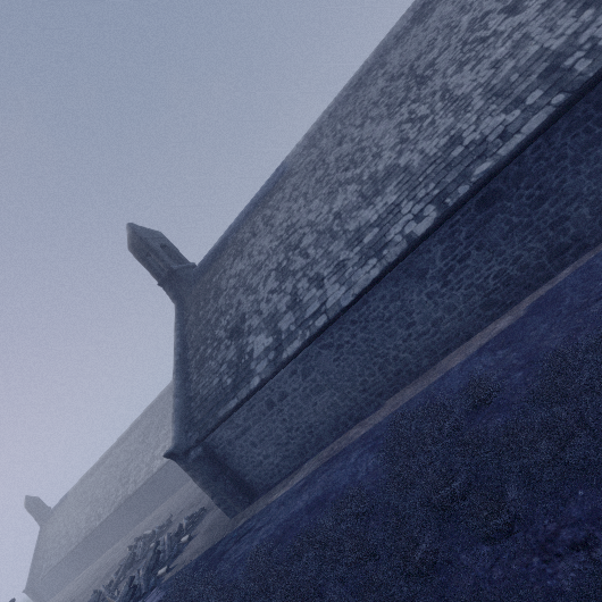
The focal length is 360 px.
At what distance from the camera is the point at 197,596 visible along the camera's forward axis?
26.9ft

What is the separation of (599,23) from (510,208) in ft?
13.2

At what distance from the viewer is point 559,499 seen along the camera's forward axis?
3586mm

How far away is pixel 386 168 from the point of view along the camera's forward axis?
10991mm

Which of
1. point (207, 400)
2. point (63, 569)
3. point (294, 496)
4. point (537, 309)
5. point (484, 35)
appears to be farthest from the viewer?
point (63, 569)

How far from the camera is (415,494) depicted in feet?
16.3

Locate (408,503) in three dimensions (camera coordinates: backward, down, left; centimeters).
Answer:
(-492, 289, -153)

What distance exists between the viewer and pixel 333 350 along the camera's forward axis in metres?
10.5

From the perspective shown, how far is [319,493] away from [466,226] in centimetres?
737

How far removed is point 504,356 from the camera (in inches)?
279

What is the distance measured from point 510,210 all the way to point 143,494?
41972 mm

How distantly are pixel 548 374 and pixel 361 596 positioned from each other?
3795 millimetres

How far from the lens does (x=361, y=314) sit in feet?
32.8

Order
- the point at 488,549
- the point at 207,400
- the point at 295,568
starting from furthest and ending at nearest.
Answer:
1. the point at 207,400
2. the point at 295,568
3. the point at 488,549

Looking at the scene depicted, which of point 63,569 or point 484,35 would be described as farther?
point 63,569

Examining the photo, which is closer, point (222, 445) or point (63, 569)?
point (222, 445)

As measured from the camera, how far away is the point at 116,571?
21.6 metres

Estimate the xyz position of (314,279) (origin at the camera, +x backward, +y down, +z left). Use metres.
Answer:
(-11.36, -0.62, -0.42)

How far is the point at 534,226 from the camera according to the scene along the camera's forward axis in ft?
27.5

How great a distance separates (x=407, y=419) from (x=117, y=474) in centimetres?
4538

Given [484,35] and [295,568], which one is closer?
[295,568]

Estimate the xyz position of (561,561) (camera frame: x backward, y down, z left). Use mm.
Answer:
(-3056, 2372, -2370)

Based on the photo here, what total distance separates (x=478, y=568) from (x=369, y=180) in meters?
10.2
